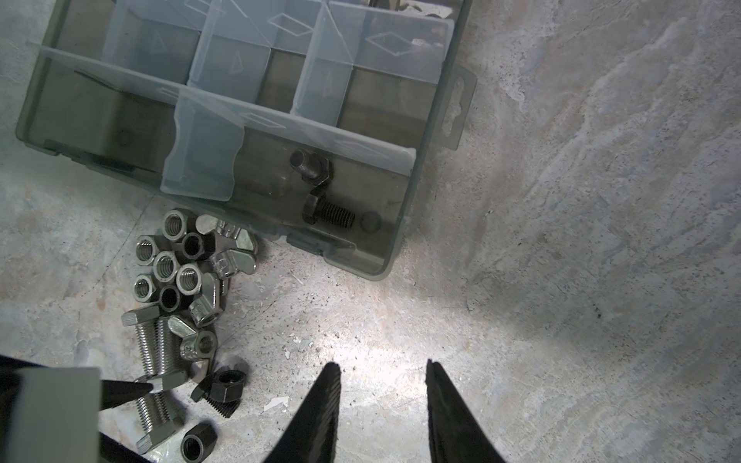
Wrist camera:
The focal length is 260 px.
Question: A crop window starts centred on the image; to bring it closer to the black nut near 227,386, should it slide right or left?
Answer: left

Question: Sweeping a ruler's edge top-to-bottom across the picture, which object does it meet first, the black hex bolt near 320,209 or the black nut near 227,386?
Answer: the black hex bolt

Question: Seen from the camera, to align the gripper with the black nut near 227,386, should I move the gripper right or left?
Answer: left

